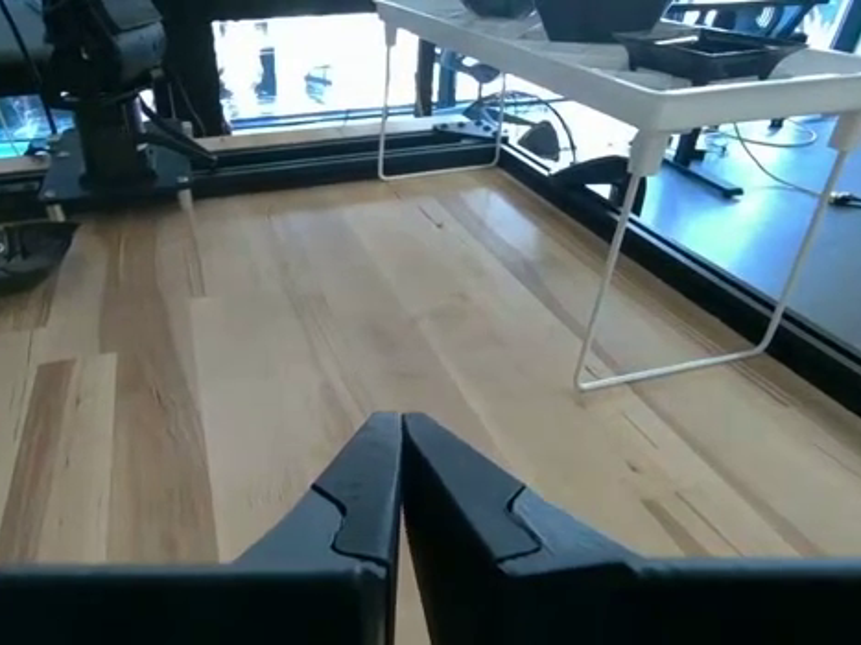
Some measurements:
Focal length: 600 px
left-right and up-down from the gripper axis to the white rack @ x=826, y=82 ... right 19.2 centimetres / up 6.8 centimetres
Euclidean distance to the black plate @ x=2, y=258 from fingertips ... 39.6 centimetres
depth reading for the white rack @ x=826, y=82 ... 25.0 centimetres
